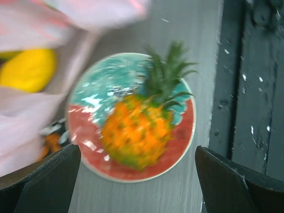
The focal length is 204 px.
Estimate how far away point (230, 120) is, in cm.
36.0
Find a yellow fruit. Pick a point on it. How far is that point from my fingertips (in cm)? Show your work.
Where the fingertips would meet: at (137, 150), depth: about 14.9 cm
Yellow fruit: at (27, 70), depth: about 33.9 cm
Forward = object depth - fingertip depth = 33.9 - 14.9 = 19.0 cm
Right of the fingertips: about -18.9 cm
Down from the fingertips: about -11.0 cm
Total distance = sqrt(forward^2 + right^2 + down^2) = sqrt(19.0^2 + (-18.9)^2 + (-11.0)^2) = 29.0 cm
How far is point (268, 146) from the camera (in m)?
0.35
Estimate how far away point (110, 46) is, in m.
0.37
